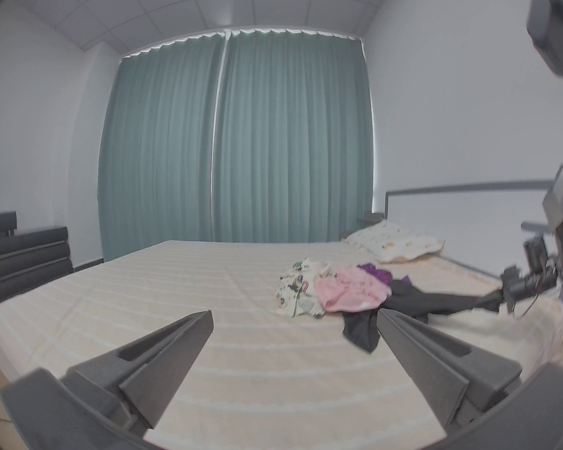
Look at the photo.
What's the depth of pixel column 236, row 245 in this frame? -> Pixel column 236, row 245 sits about 141.4 centimetres away.
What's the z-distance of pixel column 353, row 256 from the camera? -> I'd say 108.5 centimetres.
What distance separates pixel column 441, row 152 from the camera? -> About 86.0 centimetres.
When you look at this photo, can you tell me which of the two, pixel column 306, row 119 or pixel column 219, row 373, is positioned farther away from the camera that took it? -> That's pixel column 306, row 119.
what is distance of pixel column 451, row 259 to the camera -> About 78.3 centimetres from the camera.
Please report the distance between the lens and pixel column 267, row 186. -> Roughly 181.9 centimetres from the viewpoint.
